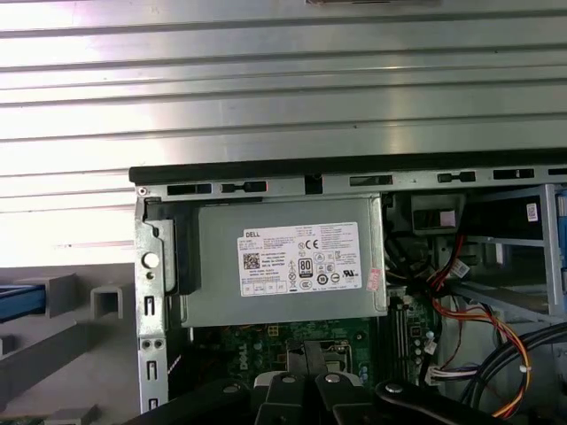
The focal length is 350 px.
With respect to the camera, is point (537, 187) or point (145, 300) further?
point (537, 187)

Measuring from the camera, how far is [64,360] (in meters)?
0.325

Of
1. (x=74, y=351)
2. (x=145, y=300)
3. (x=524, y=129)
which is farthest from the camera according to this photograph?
(x=524, y=129)

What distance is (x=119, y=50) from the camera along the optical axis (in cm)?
38.3

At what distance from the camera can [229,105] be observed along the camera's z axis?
384 mm

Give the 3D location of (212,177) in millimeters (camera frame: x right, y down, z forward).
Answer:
(-43, -24, 212)

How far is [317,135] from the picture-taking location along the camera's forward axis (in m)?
0.386

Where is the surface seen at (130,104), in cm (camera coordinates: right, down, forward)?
(-16.8, -12.4, 38.2)

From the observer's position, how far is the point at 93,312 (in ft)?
1.081

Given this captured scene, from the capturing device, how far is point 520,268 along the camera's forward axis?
0.367 metres

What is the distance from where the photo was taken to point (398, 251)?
0.365 meters

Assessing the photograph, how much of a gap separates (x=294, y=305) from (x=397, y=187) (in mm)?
98

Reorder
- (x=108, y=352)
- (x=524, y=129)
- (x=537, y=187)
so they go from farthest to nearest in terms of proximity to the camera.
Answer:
(x=524, y=129)
(x=108, y=352)
(x=537, y=187)

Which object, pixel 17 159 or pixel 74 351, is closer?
pixel 74 351

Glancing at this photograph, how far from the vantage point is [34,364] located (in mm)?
281

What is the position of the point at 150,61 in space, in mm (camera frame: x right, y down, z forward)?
(-148, -172, 384)

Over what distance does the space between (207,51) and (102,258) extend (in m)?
0.254

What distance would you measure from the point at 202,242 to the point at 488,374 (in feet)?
0.887

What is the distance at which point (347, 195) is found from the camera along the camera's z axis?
0.221 m

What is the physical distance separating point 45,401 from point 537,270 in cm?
53.2

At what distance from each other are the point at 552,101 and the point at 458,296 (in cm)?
25.2

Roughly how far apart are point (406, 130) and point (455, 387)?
26.9 centimetres
